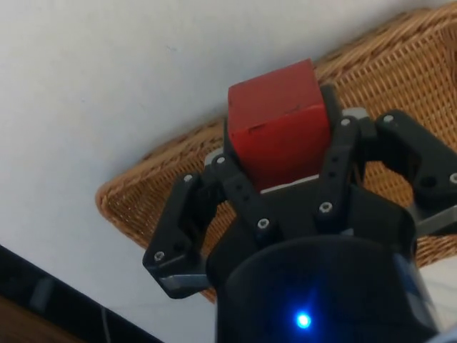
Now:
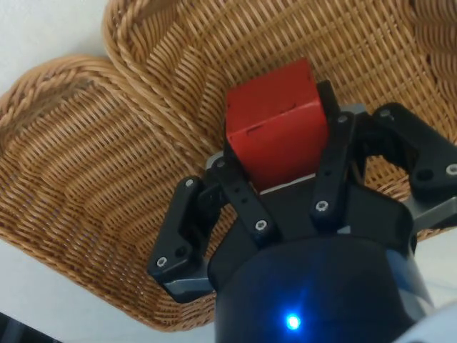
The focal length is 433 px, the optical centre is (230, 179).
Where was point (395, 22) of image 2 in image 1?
[450, 106]
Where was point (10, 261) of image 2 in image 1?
[110, 255]
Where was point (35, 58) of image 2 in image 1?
[182, 114]
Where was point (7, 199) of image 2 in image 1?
[141, 212]
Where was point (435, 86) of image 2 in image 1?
out of view
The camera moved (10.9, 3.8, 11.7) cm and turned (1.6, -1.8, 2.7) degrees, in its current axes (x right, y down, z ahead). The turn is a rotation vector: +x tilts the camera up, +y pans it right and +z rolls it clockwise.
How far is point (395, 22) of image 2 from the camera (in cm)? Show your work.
Same point in image 1: (450, 106)
Lens distortion: small
With the camera's turn undone = (450, 106) rotated by (-1.6, 1.8, -2.7) degrees = (463, 107)
Parallax in y = 107 - 22 = 85 px
Pixels from centre = 107 - 179 = -72 px
Depth = (focal length * move down - pixels from centre * move ahead) / parallax = (433 * 3.8 - (-72) * 11.7) / 85 = (1645.4 - (-842.4)) / 85 = 2487.8 / 85 = 29.3 cm
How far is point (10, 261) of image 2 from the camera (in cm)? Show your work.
Same point in image 1: (110, 255)
Lens distortion: small
With the camera's turn undone = (110, 255) rotated by (-1.6, 1.8, -2.7) degrees = (128, 272)
Parallax in x = 128 - 10 = 118 px
Pixels from centre = 128 - 230 = -102 px
Depth = (focal length * move right - pixels from centre * move ahead) / parallax = (433 * 10.9 - (-102) * 11.7) / 118 = (4719.7 - (-1193.4)) / 118 = 5913.1 / 118 = 50.1 cm
